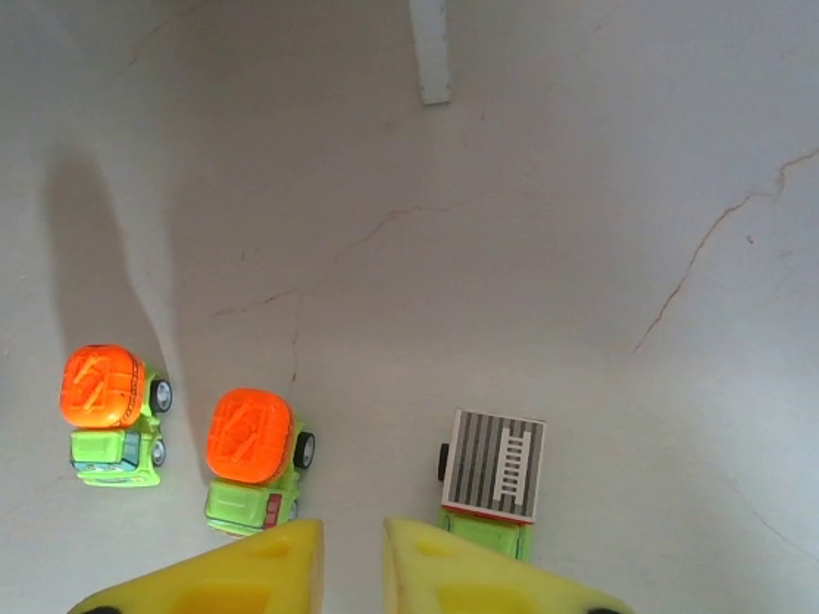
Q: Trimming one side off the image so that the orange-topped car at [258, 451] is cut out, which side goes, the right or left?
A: left
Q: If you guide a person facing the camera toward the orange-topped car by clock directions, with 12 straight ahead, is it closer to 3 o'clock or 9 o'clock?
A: 3 o'clock
